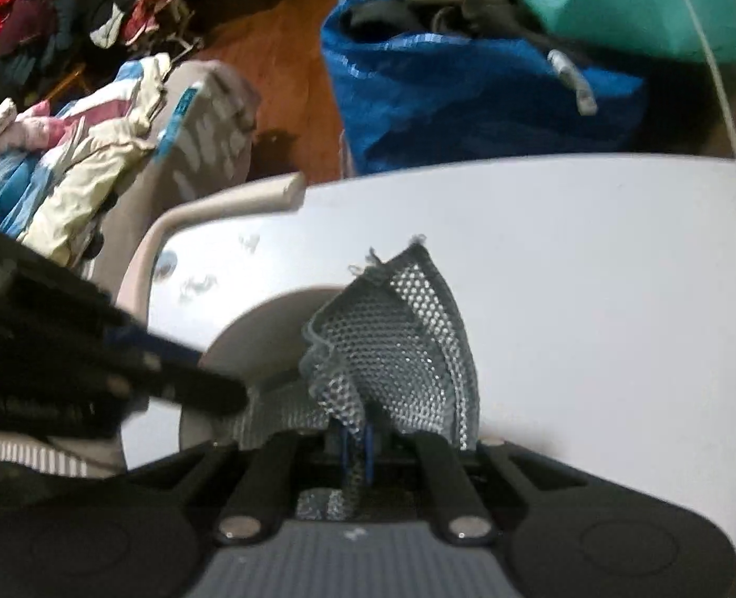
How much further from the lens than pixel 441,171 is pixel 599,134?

6.4 cm

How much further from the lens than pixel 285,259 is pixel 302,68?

141.5 cm

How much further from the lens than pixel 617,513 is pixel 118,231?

57.3 cm

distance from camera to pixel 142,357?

11.1 cm

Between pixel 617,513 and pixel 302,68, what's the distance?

201.8 cm

